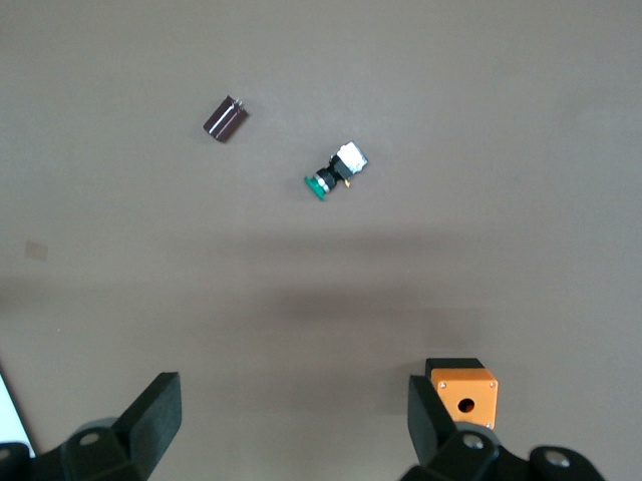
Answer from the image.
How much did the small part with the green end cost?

Can't tell from the photo

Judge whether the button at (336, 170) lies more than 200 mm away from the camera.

Yes.

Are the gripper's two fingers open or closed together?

Open, spread apart

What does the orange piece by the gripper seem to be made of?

Plastic, by the look of it

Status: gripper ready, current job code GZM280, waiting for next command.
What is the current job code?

The current job code is GZM280.

